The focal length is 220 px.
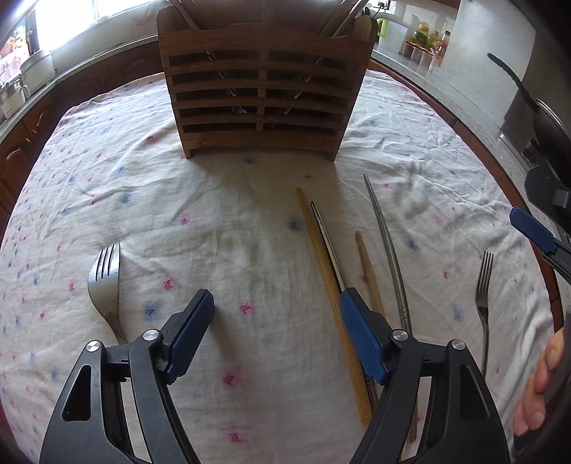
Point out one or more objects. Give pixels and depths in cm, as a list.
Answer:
- fork [105, 286]: 10.4 cm

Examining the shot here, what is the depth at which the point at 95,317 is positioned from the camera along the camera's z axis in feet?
0.339

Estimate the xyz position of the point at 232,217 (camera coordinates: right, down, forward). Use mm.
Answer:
(-30, -12, 152)

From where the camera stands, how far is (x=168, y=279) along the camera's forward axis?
0.125m

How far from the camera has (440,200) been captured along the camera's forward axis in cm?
18.7

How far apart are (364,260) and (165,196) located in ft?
0.514

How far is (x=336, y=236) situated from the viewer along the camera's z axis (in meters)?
0.152

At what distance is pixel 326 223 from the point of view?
0.514ft

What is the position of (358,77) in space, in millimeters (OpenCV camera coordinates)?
(62, -116, 124)

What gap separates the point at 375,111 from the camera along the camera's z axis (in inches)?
10.72

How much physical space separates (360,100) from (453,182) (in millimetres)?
192

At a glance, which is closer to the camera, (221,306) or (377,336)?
(377,336)

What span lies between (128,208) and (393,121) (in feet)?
1.148

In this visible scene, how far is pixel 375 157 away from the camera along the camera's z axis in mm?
206

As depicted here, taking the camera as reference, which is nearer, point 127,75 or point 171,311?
point 171,311

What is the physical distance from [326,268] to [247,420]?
10.6 centimetres

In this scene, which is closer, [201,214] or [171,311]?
[171,311]

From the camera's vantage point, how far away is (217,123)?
0.517ft
